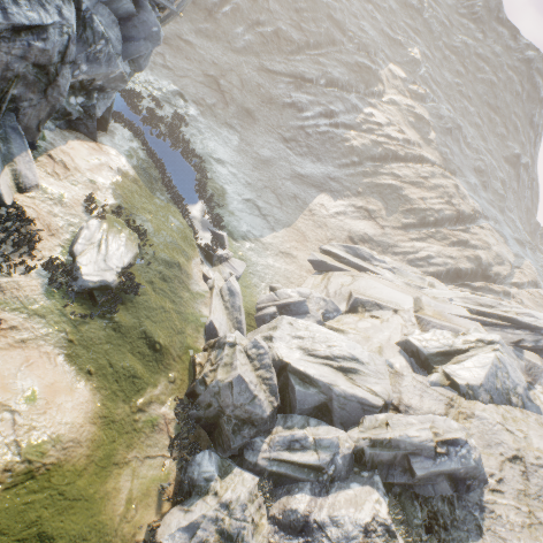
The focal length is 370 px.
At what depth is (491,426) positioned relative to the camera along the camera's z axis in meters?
15.1

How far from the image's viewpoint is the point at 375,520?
11.5m

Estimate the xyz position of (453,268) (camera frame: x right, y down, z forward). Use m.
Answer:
(17.99, -0.40, 35.83)

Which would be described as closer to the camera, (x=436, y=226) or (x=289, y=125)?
(x=289, y=125)

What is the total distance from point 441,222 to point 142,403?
38.5 m

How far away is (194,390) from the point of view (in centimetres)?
1354

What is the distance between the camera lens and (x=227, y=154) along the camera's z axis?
28.7 meters

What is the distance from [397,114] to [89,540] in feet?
179

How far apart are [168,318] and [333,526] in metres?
8.80

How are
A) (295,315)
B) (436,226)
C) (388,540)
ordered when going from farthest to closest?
(436,226)
(295,315)
(388,540)

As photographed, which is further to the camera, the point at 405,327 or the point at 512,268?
the point at 512,268

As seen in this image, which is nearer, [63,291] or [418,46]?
[63,291]

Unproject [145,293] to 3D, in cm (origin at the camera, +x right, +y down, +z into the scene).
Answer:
(-469, 78, 1401)

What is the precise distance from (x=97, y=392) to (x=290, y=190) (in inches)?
953

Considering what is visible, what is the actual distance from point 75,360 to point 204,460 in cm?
497

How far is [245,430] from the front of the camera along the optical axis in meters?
13.4

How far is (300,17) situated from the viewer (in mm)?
43611

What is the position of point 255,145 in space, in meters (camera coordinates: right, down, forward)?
(-1.35, -11.27, 31.93)

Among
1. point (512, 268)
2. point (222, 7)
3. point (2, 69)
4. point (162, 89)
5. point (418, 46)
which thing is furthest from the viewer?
point (418, 46)

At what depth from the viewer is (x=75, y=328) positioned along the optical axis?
1111 cm

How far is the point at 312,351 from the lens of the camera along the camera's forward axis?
16.7m

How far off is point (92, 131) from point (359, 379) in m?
16.3

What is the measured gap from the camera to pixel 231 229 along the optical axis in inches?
940
